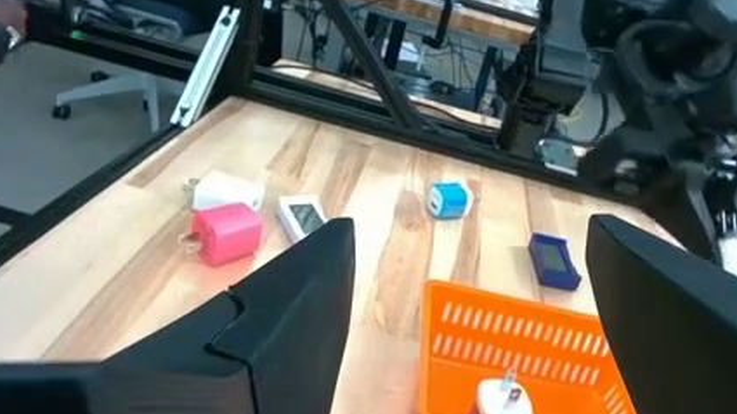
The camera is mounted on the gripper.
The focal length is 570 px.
In this photo, the way the white plug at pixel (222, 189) must go, left or right, to reach the orange tray at pixel (493, 335) is right.
Sliding the orange tray at pixel (493, 335) over to the white plug would move it in the image in this vertical direction: up.
